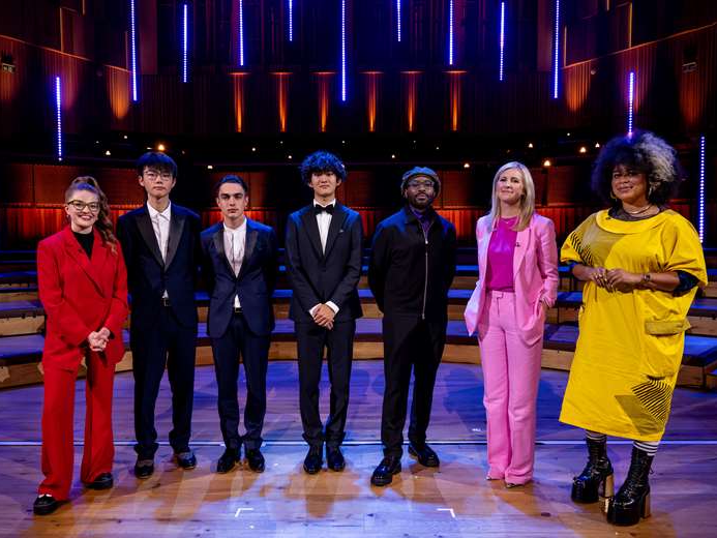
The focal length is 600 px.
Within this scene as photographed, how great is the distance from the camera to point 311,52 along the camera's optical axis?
36.9ft

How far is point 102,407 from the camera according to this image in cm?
277

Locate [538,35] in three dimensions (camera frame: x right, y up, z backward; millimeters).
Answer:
(3330, 4318, -11104)

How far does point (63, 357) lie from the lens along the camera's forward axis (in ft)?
8.59

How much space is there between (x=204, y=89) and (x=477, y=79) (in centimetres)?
507

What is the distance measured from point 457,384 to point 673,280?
8.79 feet

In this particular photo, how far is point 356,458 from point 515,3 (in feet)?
33.9

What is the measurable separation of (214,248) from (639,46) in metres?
9.27

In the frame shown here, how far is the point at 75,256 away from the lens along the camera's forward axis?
8.67 ft

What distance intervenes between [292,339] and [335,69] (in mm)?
7010

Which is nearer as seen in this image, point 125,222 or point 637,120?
point 125,222

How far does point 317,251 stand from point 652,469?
2045 millimetres

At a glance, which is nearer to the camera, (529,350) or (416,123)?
(529,350)

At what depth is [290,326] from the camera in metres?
6.04

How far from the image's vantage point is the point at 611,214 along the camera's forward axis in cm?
256

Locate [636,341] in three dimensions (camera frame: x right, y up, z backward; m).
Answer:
(1.14, -0.30, -2.46)

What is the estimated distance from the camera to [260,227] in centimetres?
310

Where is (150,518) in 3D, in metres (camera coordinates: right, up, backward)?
(-0.89, -1.07, -2.55)

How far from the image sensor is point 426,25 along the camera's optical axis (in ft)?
37.0

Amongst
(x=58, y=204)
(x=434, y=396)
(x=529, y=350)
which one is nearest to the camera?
(x=529, y=350)

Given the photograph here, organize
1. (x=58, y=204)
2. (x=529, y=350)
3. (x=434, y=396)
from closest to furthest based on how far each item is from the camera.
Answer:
(x=529, y=350) → (x=434, y=396) → (x=58, y=204)

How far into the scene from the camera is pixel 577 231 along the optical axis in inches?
106

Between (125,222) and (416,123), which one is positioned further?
(416,123)
